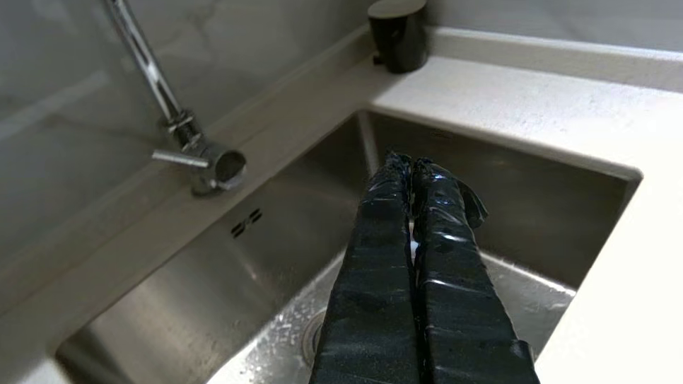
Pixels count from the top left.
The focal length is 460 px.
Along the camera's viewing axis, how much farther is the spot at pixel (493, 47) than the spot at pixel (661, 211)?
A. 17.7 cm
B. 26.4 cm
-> B
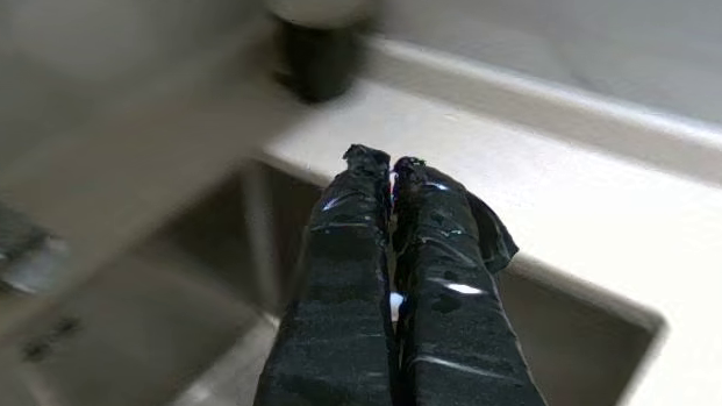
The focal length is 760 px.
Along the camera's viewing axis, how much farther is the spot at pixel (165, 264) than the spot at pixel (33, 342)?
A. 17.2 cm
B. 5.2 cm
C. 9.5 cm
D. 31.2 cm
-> C
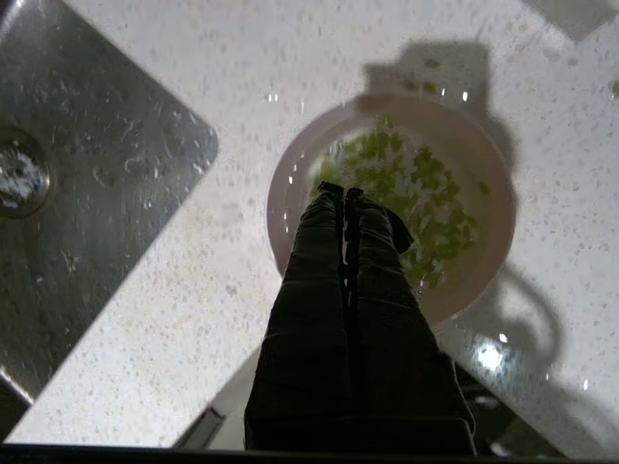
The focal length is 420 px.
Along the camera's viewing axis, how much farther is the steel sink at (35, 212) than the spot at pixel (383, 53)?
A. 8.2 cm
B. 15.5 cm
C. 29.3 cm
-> C
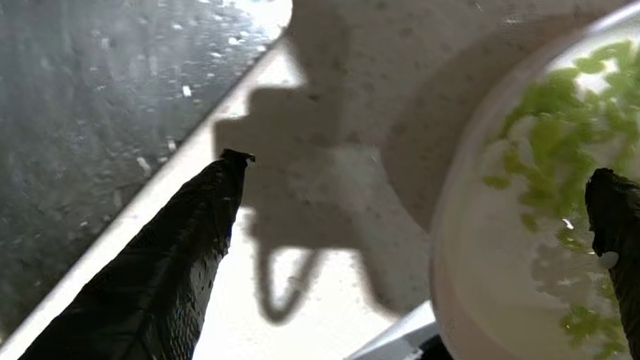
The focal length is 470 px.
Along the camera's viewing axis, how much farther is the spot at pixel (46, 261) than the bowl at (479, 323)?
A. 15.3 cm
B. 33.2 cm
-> B
